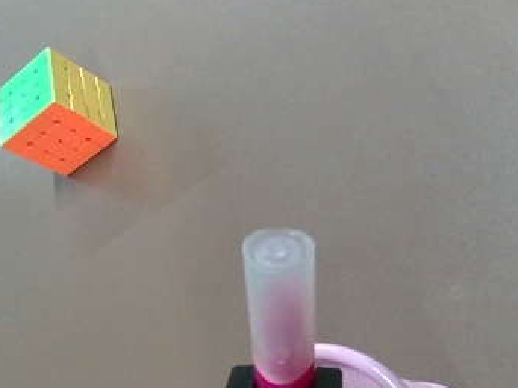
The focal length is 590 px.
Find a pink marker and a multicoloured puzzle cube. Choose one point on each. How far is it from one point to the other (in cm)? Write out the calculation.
Pink marker: at (280, 352), depth ≈ 13.7 cm
Multicoloured puzzle cube: at (55, 111), depth ≈ 40.8 cm
Difference in the image plane ≈ 20.3 cm
Depth difference = 40.8 - 13.7 = 27.1 cm
Total distance = √(difference in the image plane² + depth difference²) = √(20.3² + 27.1²) = 33.9 cm
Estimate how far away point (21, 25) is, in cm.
58.8
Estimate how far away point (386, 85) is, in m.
0.34
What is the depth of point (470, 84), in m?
0.31
